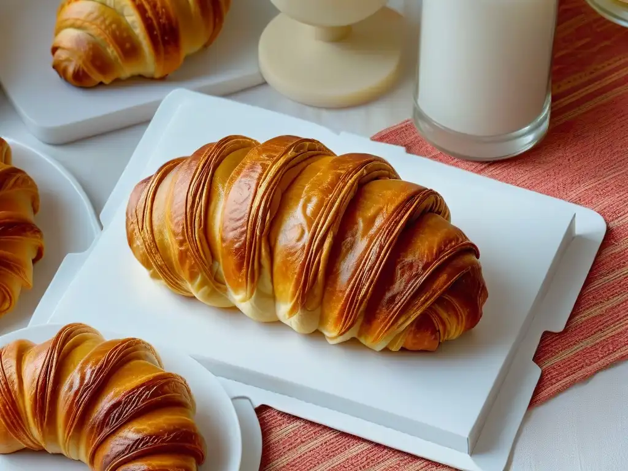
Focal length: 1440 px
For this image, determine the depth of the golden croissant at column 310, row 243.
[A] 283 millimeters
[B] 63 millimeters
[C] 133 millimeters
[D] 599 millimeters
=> [D]
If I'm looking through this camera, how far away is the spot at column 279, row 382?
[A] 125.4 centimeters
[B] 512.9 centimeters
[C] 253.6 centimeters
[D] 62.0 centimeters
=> [D]
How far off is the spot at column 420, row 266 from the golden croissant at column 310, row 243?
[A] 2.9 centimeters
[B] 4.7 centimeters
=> [B]
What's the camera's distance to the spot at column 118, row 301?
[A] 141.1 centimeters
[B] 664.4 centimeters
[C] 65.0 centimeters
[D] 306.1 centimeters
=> [C]
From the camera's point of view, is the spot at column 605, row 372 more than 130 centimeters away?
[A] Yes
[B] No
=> [B]
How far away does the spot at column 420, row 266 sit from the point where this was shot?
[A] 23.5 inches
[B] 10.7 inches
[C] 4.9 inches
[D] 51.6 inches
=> [A]
